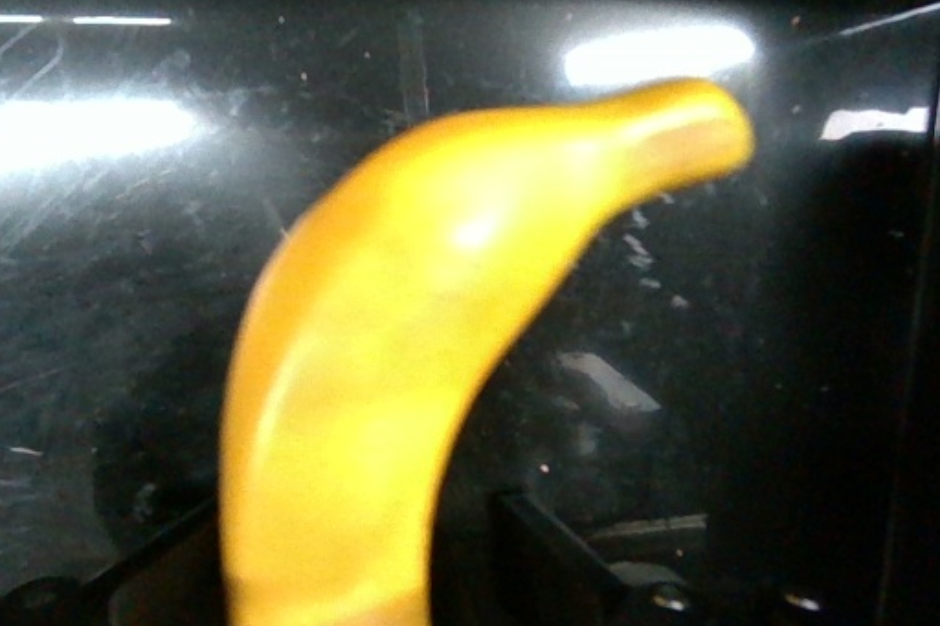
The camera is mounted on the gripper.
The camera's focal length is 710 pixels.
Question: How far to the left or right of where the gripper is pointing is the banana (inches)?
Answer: right: 0.3

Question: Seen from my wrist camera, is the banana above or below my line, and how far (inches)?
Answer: up: 2.5

